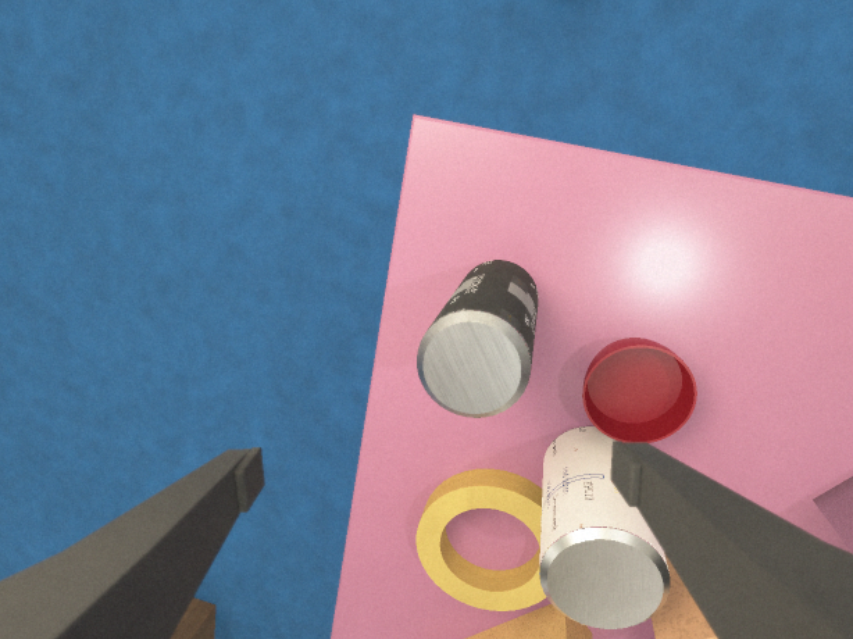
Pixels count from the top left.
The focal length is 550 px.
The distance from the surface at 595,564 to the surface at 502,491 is 11.6 centimetres.
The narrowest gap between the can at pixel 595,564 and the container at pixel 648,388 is 0.5 centimetres.
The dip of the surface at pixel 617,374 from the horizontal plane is 0 degrees.
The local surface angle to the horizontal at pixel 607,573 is 0 degrees.
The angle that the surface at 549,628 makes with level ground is 90 degrees.
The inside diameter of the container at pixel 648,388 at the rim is 6.4 centimetres.
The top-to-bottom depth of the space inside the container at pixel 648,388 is 2.2 centimetres.
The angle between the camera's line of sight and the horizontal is 70 degrees.
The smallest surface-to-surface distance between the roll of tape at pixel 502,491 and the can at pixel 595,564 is 0.7 centimetres.
